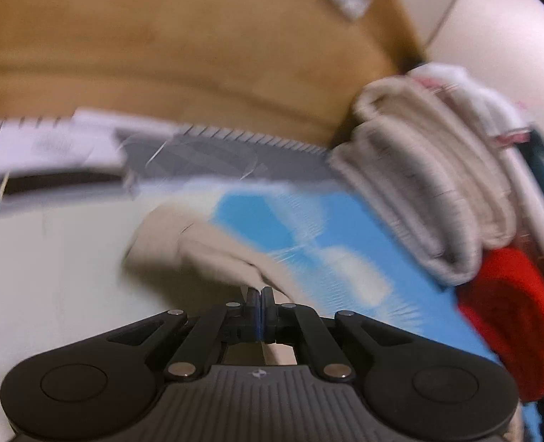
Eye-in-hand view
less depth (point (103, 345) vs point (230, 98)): Point (103, 345).
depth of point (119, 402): 41 millimeters.
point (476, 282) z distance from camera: 569 millimeters.
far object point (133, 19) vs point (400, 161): Point (400, 161).
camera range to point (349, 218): 598 millimeters.
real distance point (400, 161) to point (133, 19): 713 millimeters.
